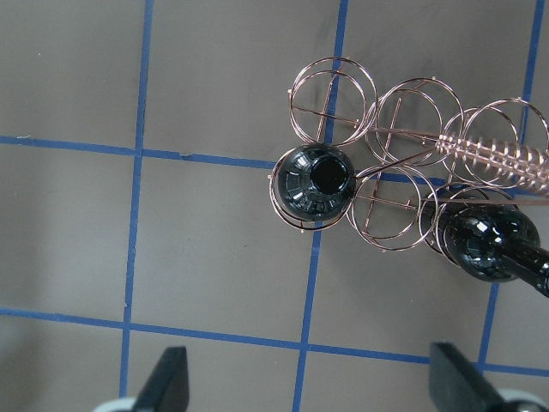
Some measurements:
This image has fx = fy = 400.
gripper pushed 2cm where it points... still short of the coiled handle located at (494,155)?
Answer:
yes
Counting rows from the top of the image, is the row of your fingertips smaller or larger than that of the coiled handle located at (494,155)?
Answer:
The row number is larger for the fingertips.
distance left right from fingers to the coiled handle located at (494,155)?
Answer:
Probably 0.091m to the right.
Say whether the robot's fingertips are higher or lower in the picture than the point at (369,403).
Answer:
In the picture, the robot's fingertips appear higher than the point at (369,403).
